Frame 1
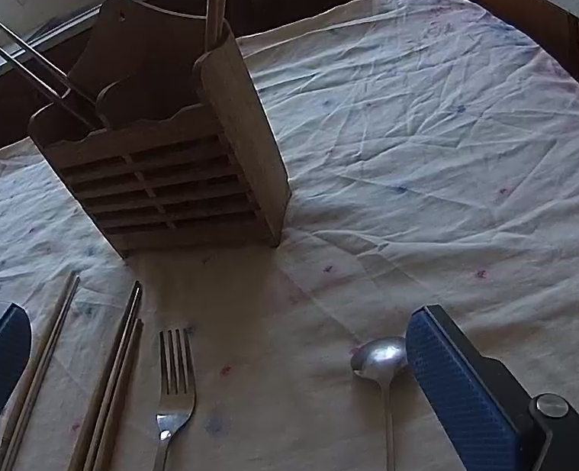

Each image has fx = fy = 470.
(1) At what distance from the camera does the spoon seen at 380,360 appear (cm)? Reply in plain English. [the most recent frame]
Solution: I'd say 23.9cm.
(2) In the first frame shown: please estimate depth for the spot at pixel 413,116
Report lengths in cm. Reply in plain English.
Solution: 38.1cm or so.
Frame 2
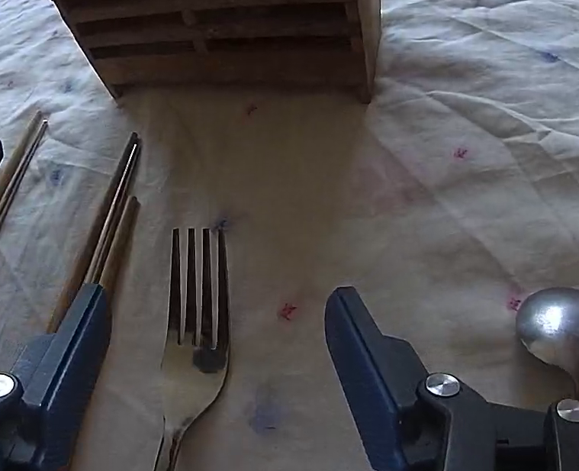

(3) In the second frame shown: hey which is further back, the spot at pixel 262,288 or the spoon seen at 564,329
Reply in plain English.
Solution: The spot at pixel 262,288 sits farther back.
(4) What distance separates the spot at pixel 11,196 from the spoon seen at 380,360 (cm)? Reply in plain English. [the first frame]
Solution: 52.5cm or so.
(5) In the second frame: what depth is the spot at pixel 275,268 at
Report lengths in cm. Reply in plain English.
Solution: I'd say 16.4cm.
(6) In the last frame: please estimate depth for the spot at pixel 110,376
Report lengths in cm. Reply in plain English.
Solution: 15.1cm from the camera.
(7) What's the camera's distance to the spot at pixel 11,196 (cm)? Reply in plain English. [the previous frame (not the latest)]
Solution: Estimated at 54.3cm.
